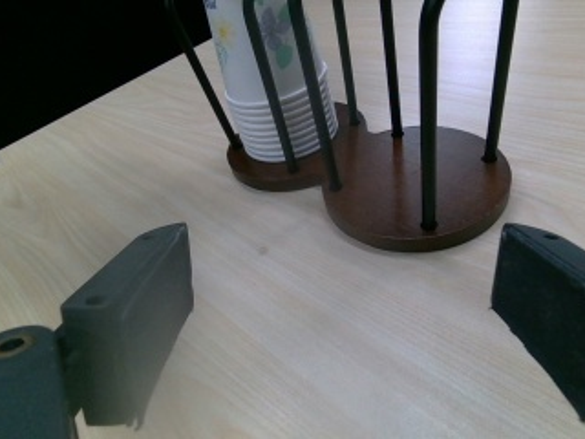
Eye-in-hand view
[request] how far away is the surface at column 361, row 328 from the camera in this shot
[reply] ~17.8 centimeters
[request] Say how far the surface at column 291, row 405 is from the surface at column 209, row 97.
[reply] ~20.6 centimeters
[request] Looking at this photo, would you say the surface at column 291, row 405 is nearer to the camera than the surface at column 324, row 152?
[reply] yes
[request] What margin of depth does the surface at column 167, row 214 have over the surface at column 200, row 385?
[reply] ~10.5 centimeters
